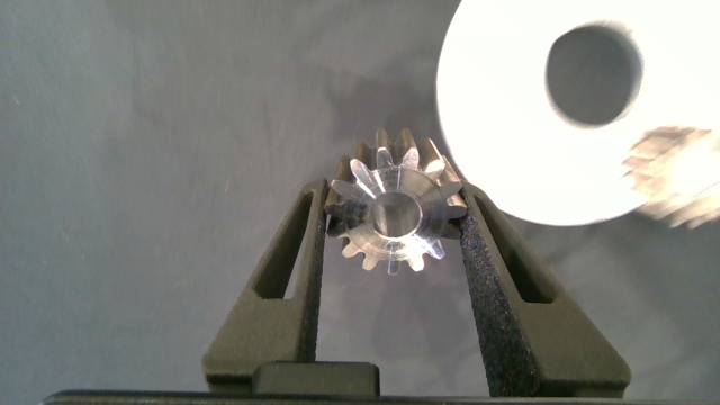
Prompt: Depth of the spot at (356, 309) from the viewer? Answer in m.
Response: 0.211

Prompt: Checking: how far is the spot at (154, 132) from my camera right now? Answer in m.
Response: 0.187

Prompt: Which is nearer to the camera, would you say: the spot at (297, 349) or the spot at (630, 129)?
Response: spot at (297, 349)

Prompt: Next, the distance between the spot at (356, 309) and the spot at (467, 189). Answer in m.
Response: 0.124

